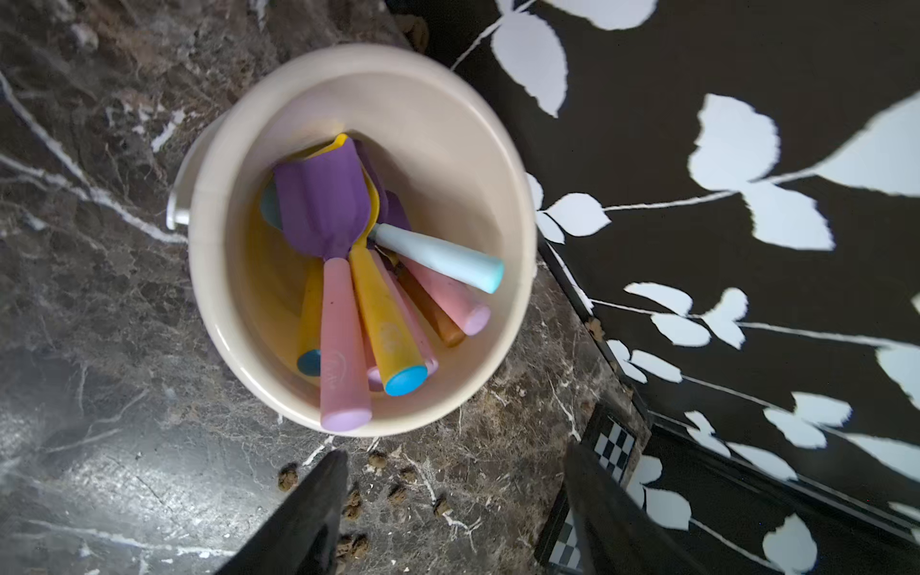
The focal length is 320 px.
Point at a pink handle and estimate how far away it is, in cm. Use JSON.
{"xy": [343, 368], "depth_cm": 17.2}
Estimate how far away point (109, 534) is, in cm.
27.2
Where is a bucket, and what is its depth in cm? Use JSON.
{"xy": [378, 92], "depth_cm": 20.1}
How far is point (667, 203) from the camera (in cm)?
36.2
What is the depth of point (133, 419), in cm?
27.4
